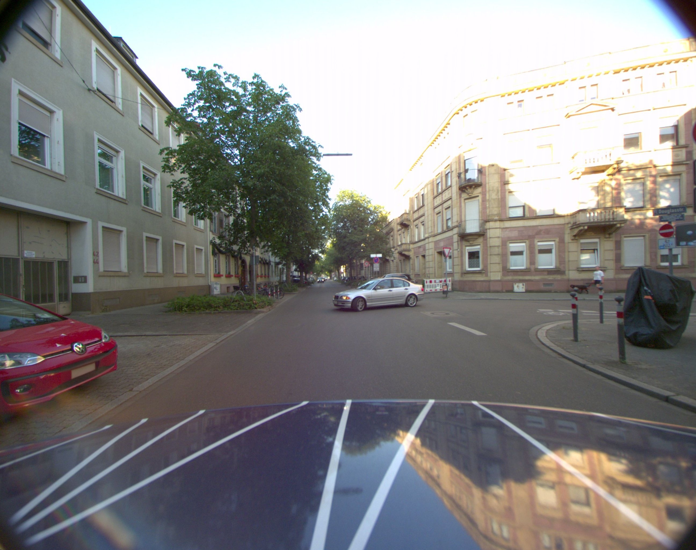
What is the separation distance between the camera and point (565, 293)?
16.0 metres

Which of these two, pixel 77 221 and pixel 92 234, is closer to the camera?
pixel 77 221

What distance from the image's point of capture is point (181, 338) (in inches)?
272

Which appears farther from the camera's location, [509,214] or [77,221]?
[509,214]

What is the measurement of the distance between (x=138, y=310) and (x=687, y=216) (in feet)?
101

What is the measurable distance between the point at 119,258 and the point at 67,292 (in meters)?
2.37

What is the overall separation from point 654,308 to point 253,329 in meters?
9.73

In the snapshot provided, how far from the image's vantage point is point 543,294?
1633cm

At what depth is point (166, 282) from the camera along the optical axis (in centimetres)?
1441

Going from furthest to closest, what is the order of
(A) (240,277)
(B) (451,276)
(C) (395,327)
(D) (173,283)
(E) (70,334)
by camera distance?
1. (A) (240,277)
2. (B) (451,276)
3. (D) (173,283)
4. (C) (395,327)
5. (E) (70,334)

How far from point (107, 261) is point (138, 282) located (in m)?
1.79

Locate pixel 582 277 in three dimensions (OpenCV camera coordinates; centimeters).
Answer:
(1500, 1, 1571)

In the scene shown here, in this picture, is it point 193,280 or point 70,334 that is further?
point 193,280

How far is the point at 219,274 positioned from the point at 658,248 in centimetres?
2495

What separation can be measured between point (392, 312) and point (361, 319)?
2034mm

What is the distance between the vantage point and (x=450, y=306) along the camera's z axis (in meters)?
12.4

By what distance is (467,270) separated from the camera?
18378mm

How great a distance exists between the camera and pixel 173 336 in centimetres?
714

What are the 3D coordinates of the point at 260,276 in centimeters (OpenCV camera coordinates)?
(-1257, -21, 3456)

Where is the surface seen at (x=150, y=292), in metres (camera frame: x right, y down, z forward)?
(-10.59, 0.81, 12.99)

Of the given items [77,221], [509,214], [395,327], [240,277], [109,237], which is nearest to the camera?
[395,327]

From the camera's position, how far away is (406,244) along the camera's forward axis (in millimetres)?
28836

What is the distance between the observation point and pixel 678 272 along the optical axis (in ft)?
47.6
